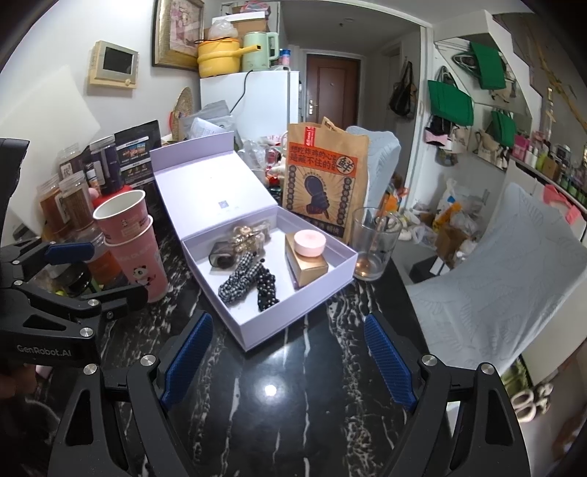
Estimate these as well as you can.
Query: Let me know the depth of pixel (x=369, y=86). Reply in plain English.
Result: In camera coordinates, pixel (x=369, y=86) has a depth of 263.4 cm.
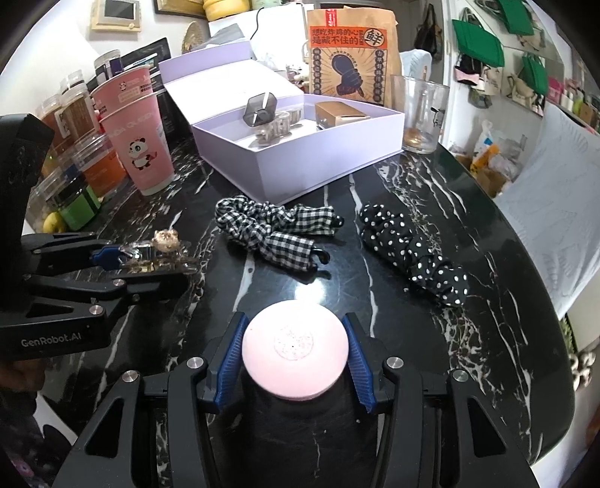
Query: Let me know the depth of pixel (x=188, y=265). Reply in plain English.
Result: In camera coordinates, pixel (x=188, y=265) has a depth of 14.4 cm.
